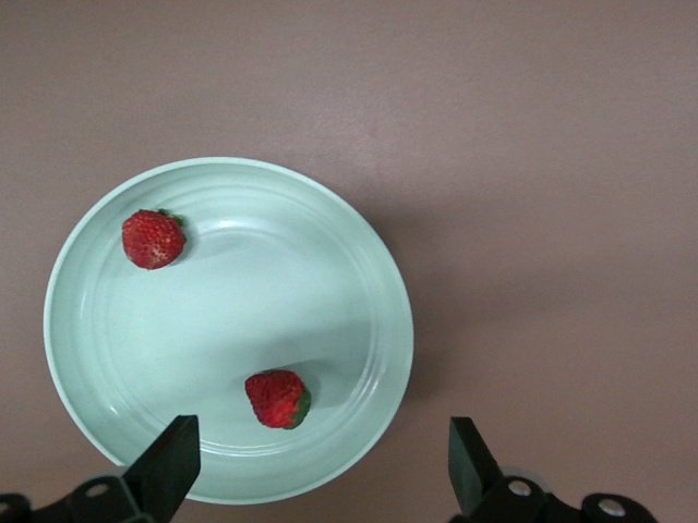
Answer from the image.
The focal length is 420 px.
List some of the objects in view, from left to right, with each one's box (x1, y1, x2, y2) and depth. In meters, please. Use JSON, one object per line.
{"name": "light green plate", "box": [44, 158, 413, 504], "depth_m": 0.237}
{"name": "red strawberry", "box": [122, 209, 185, 270], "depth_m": 0.213}
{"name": "red strawberry", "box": [244, 369, 311, 429], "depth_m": 0.232}

